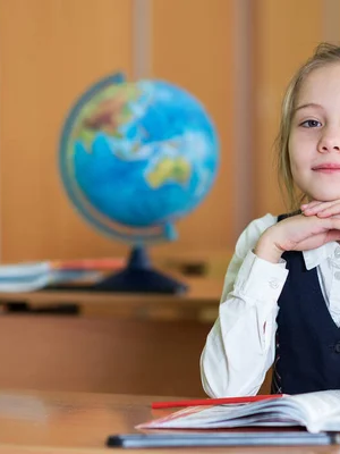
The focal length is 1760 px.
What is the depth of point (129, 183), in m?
2.700
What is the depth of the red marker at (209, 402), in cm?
178.5
